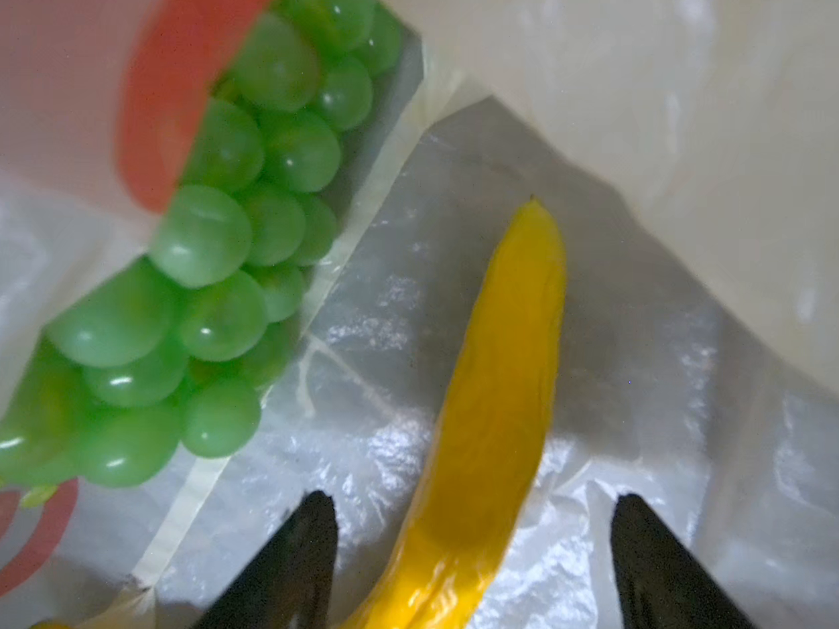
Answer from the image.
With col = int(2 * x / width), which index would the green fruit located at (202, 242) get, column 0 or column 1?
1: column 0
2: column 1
1
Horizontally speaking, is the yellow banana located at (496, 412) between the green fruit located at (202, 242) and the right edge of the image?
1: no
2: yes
2
